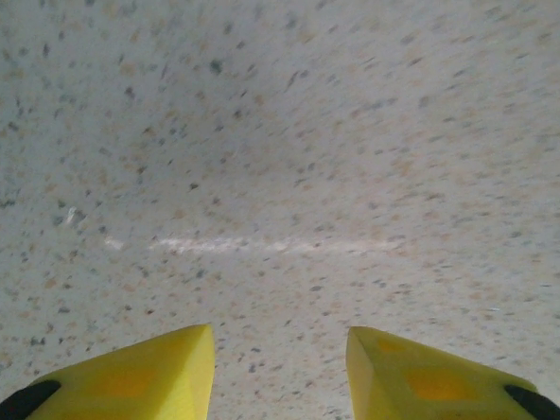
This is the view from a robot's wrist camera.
[request] Is distance camera to the spot at pixel <440, 359> smaller than 20 centimeters?
a. No
b. Yes
[reply] b
[request] Find the difference in distance from the camera, the spot at pixel <218, 366> versus the spot at pixel <290, 213>.
a. 4.4 centimeters
b. 2.1 centimeters
[reply] b
[request] How far away does the spot at pixel <216, 201> sit from the point where this was shot?
a. 9.1 centimeters
b. 13.1 centimeters
c. 27.0 centimeters
d. 18.8 centimeters
[reply] b
[request] Say the depth of the spot at pixel <397, 329>.
a. 28.7 centimeters
b. 10.0 centimeters
c. 16.9 centimeters
d. 5.9 centimeters
[reply] c
[request] The spot at pixel <365, 233>: less than 8 centimeters from camera?
a. No
b. Yes
[reply] a
